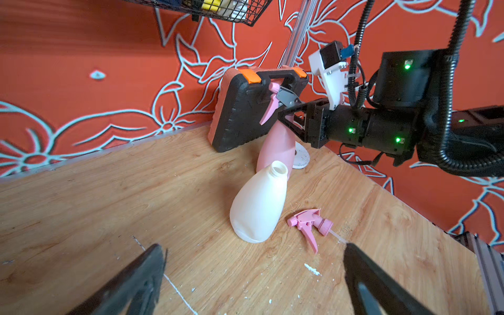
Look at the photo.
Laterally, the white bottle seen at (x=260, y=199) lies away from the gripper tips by 0.007 m to the right.
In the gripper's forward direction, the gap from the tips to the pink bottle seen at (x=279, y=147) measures 0.280 m.
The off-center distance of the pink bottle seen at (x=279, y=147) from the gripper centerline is 0.052 m to the right.
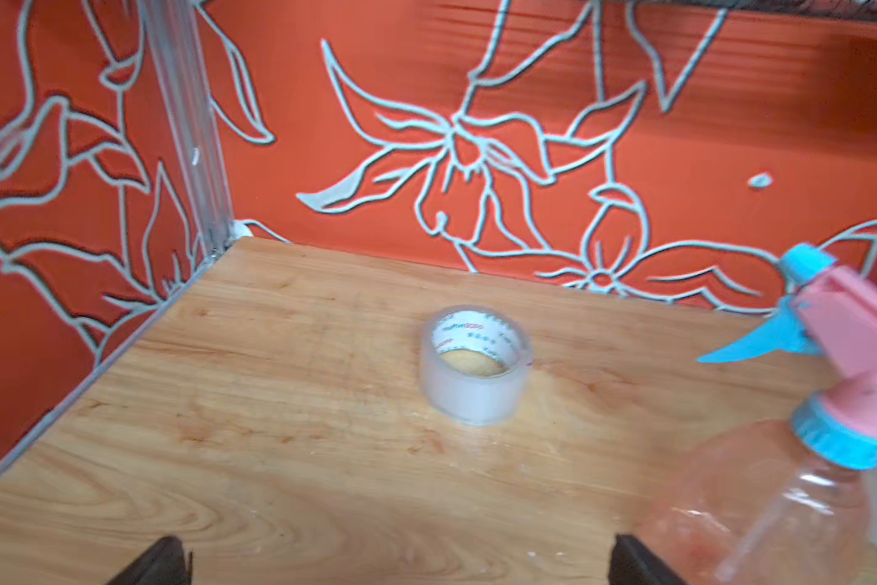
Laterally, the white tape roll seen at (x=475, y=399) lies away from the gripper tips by 0.056 m to the right.
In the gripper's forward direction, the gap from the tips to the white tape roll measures 0.197 m.
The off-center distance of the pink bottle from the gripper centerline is 0.176 m to the right.
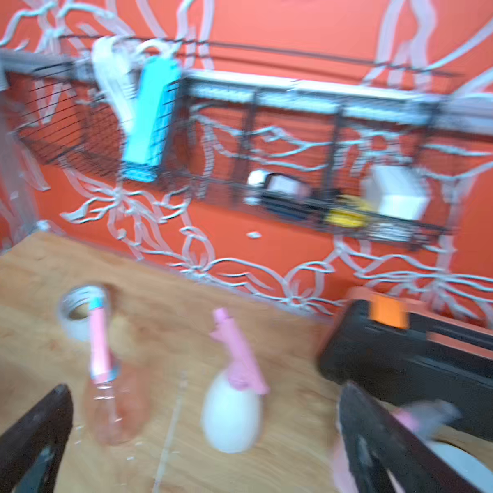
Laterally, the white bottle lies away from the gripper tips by 0.030 m to the right.
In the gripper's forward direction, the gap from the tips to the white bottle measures 0.156 m.
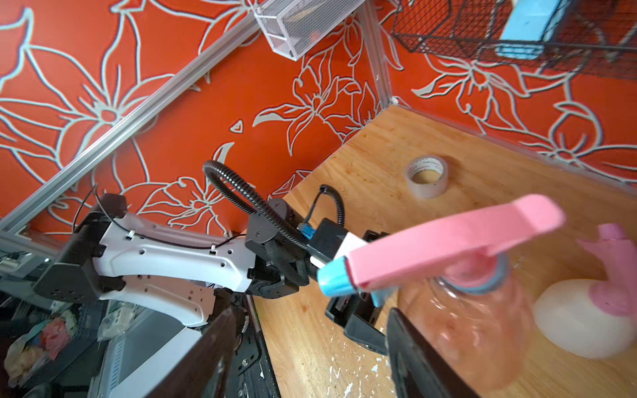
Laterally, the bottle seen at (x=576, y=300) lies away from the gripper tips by 0.310 m to the right.
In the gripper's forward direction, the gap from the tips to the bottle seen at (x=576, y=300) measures 0.122 m.
